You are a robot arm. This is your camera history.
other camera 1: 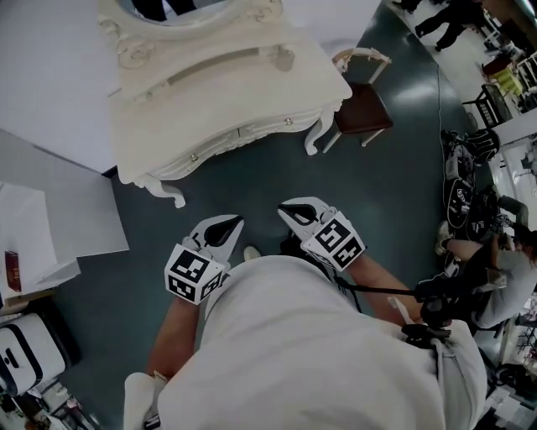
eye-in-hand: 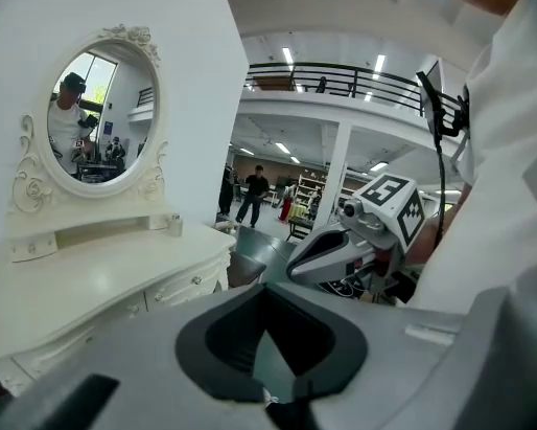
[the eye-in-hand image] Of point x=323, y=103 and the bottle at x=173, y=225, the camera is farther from point x=323, y=103.
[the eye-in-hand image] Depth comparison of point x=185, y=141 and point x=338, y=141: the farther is point x=338, y=141.
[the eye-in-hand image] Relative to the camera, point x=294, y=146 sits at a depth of 521 cm.
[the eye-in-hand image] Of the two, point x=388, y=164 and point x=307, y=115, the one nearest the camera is point x=307, y=115.
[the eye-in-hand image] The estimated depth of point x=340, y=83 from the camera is 258 cm.
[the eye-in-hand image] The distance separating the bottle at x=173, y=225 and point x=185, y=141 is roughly 53 cm.
